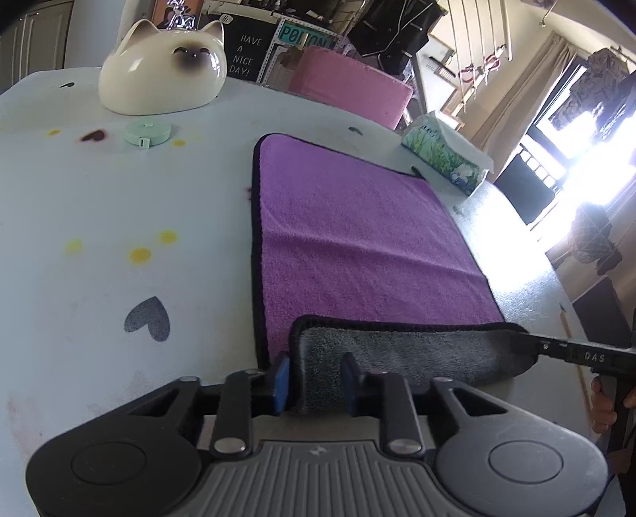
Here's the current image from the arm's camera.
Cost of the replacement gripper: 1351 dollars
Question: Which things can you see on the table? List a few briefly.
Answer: Purple and grey towel, cat-shaped object, mint tape measure, pink box, tissue pack

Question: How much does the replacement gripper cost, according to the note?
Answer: 1351 dollars

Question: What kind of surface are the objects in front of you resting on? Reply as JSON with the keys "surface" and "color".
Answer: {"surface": "table", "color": "white"}

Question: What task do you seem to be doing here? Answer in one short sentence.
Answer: I seem to be folding or unfolding a towel on a table.

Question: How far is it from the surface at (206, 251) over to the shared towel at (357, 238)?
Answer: ~13.4 centimetres

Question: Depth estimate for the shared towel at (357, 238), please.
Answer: Maybe 26.3 centimetres.

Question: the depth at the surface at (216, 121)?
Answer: It's about 30.4 centimetres away.

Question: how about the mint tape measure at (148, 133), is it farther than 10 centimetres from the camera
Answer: yes

